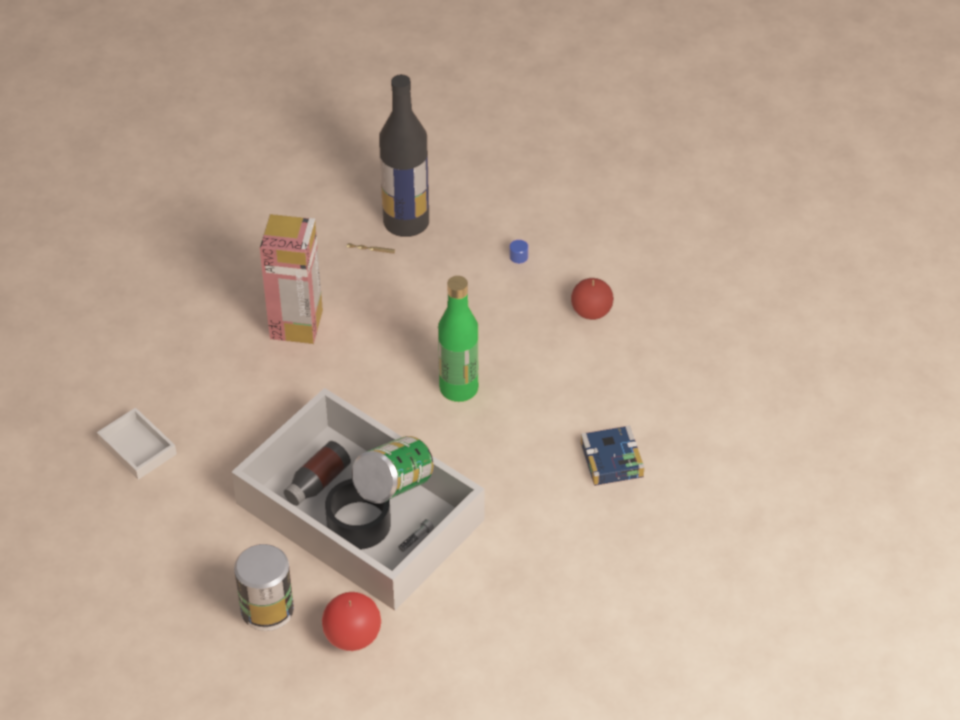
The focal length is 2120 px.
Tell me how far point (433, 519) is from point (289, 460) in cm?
23.8

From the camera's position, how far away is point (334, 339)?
328.2 centimetres

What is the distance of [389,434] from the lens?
10.045 feet

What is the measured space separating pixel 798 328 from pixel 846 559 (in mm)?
440

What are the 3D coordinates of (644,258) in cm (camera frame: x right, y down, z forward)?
(26.3, -16.2, 339.5)

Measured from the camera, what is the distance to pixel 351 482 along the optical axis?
303.5cm

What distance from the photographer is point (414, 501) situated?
3.07 meters

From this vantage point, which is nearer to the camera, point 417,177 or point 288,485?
point 288,485

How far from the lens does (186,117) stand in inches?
142.27

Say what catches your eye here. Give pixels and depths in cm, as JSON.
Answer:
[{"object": "cylinder", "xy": [518, 251], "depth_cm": 336.8}, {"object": "box", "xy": [291, 278], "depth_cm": 316.8}]

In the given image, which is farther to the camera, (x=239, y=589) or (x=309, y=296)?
(x=309, y=296)

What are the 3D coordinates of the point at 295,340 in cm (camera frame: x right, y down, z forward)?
(-28.5, -3.0, 327.4)

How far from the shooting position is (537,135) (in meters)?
3.58

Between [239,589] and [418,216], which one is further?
[418,216]

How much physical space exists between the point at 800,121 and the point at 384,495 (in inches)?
43.90

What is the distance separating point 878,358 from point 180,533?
1091mm

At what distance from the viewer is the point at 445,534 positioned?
9.726ft

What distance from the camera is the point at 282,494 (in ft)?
10.11
